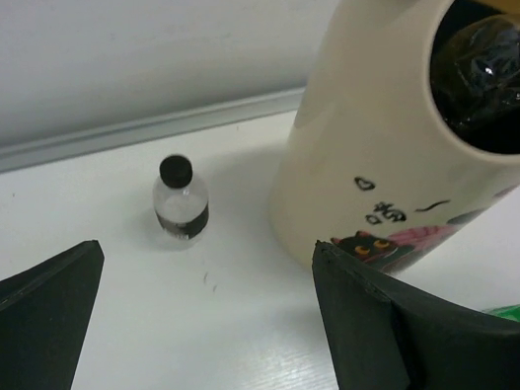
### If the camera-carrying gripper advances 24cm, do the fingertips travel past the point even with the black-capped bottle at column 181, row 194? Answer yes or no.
Yes

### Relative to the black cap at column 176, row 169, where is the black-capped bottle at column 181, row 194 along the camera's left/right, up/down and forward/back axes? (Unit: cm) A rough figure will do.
0cm to the right; 2cm down; 2cm forward

